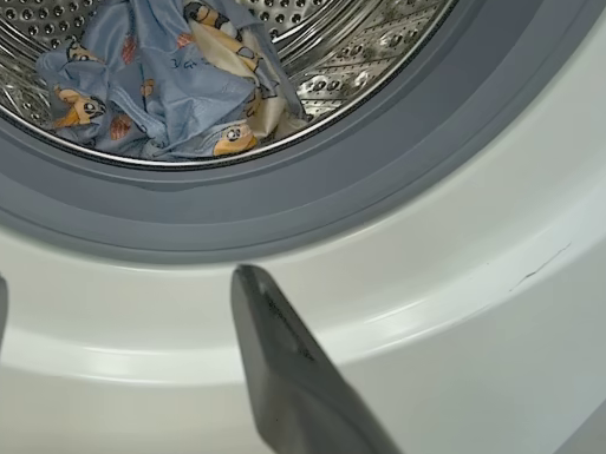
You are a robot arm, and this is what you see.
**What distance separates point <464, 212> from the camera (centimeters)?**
31.3 cm

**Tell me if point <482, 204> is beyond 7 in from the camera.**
yep

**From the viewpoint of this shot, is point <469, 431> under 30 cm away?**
nope

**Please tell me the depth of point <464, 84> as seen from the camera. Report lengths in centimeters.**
27.3 cm

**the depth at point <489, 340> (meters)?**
0.359 m

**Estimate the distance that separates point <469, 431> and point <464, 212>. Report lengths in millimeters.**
186 mm

